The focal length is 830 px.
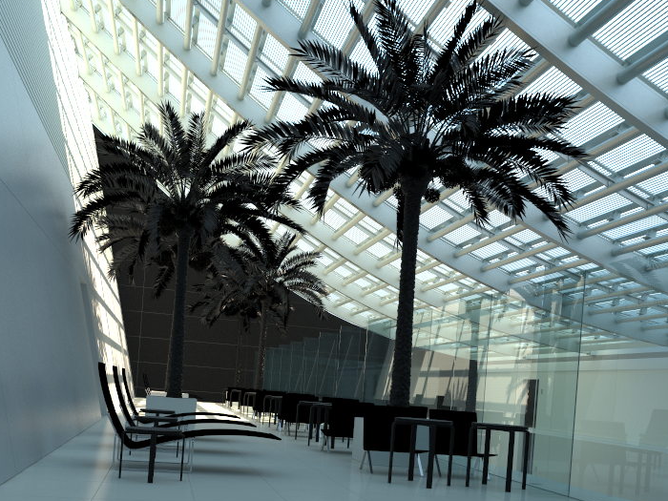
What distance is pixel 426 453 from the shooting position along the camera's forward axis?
11824 millimetres

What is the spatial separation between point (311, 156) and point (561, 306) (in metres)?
5.38

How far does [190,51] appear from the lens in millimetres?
24563

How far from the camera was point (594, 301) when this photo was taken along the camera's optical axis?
9.30 m

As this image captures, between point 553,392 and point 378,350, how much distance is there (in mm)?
8550

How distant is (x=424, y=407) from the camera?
13.6m

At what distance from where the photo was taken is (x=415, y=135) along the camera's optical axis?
459 inches

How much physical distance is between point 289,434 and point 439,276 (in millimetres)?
12261

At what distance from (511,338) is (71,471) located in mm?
6097

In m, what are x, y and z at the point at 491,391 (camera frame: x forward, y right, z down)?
(11.87, 2.30, 2.03)

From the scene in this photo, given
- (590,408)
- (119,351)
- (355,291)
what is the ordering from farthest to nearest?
(355,291)
(119,351)
(590,408)

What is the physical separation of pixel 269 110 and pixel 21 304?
14.4m

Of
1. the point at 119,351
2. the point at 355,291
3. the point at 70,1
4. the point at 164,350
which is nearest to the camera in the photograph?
the point at 70,1

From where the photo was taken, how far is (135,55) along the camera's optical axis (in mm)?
30269

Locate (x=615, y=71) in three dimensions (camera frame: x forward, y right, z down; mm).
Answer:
(13293, 4330, -2719)

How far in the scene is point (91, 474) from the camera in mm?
8267

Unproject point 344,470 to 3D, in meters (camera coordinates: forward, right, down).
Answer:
(10.49, 0.12, 2.83)

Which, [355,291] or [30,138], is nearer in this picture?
[30,138]

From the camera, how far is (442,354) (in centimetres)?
1427

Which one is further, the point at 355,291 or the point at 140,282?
the point at 140,282

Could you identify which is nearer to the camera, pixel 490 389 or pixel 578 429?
pixel 578 429

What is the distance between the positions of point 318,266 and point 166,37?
14460 millimetres

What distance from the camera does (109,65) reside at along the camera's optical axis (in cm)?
3411
